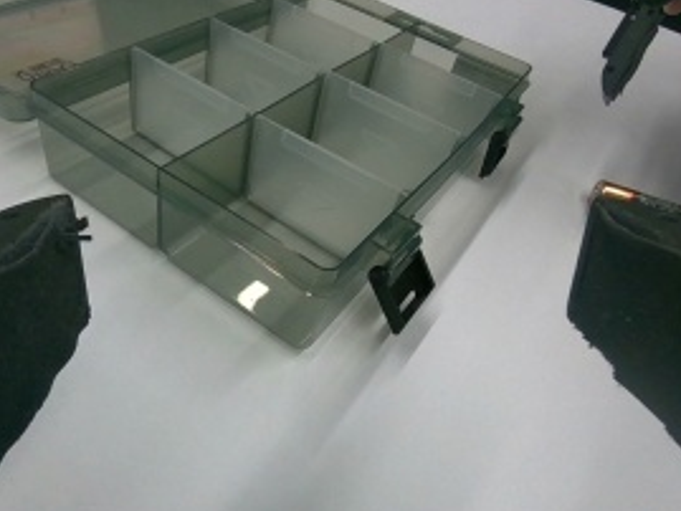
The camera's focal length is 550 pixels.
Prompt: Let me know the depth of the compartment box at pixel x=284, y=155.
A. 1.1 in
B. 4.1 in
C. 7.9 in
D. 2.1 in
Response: C. 7.9 in

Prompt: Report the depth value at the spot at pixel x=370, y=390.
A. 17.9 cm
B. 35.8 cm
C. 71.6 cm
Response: A. 17.9 cm

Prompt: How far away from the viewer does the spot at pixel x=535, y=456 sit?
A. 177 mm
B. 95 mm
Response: A. 177 mm

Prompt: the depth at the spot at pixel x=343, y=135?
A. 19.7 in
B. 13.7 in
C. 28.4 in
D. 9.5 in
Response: D. 9.5 in

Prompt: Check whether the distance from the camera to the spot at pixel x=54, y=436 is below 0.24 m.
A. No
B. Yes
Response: B. Yes

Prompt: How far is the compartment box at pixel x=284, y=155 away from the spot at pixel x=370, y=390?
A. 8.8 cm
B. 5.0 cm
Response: A. 8.8 cm

